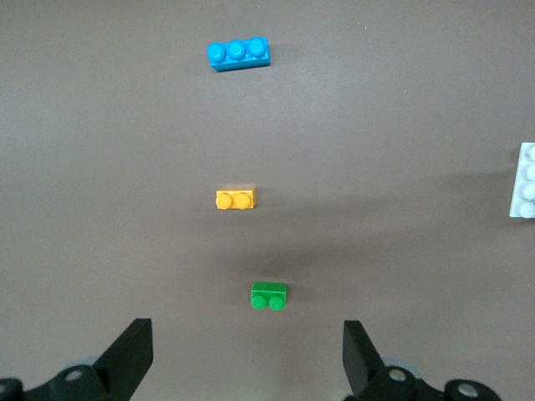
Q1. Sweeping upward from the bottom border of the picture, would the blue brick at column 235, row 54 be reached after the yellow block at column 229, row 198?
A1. yes

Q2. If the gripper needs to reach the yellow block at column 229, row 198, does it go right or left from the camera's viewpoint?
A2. left

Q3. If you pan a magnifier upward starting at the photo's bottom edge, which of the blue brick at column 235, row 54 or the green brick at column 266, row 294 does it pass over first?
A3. the green brick

